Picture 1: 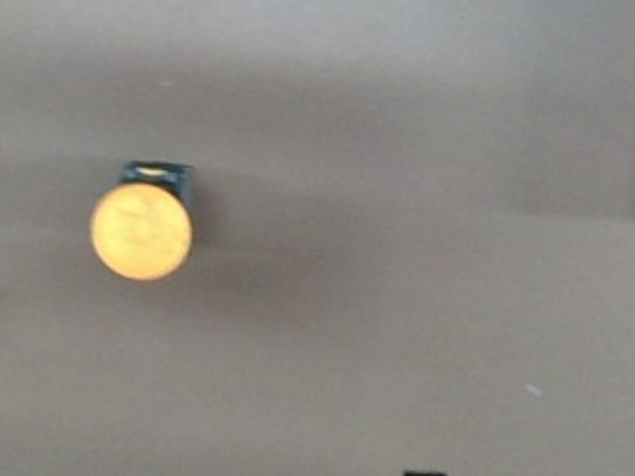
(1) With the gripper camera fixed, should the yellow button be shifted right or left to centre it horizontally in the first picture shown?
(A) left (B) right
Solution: B
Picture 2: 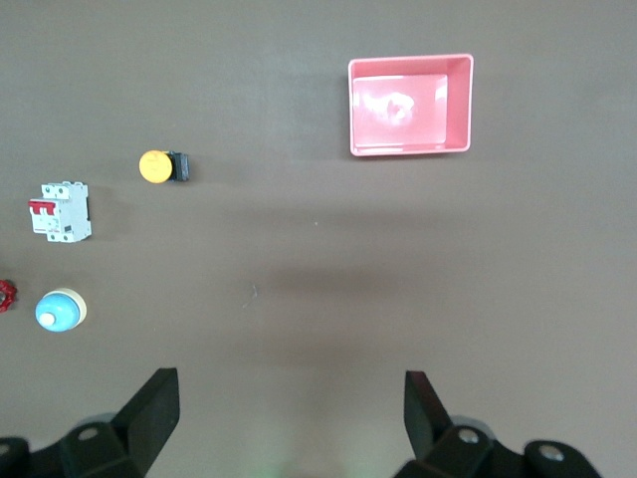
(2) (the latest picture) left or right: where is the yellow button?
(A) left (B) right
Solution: A
